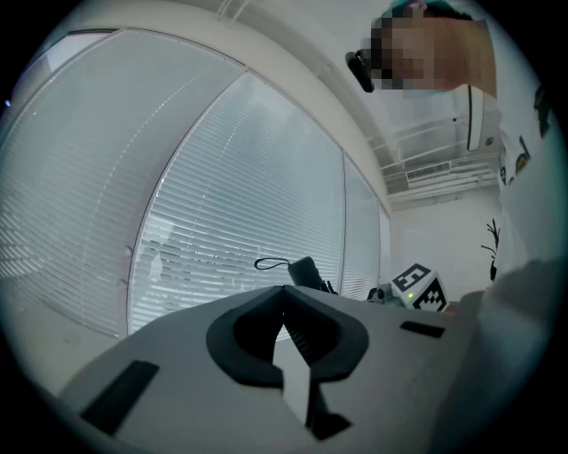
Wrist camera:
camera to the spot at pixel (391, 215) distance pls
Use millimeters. 2552mm
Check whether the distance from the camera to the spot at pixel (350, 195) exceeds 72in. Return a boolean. false
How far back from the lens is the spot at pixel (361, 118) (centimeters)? 171.3cm
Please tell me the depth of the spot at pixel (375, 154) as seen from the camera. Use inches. 89.5in
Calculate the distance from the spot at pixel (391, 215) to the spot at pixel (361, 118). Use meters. 2.125m
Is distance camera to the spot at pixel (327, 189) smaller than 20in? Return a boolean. false
